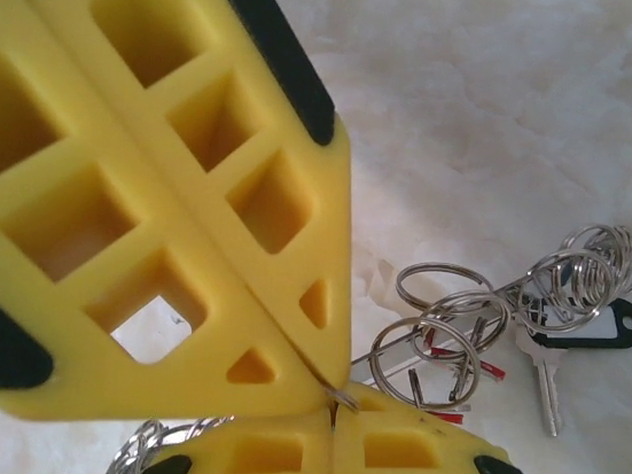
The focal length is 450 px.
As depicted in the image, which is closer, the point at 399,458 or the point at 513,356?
the point at 399,458

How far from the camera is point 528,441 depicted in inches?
7.31

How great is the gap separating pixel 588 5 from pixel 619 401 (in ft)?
0.748

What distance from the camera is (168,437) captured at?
229 mm

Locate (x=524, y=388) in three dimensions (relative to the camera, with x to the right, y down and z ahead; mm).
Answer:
(92, 66, 194)

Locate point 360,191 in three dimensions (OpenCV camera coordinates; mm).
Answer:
(26, -26, 258)

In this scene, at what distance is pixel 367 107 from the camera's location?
280 millimetres

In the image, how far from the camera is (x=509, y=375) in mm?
198

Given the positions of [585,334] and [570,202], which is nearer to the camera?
[585,334]

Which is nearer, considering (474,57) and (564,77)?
(564,77)

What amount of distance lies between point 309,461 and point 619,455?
175 millimetres

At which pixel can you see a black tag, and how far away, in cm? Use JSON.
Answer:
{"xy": [590, 328], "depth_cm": 19.3}

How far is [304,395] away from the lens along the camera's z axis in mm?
61

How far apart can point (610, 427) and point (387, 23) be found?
0.875ft

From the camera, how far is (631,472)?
172 millimetres

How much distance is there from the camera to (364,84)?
0.289 m

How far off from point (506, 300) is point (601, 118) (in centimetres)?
11.6

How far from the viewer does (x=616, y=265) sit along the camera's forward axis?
20.4cm
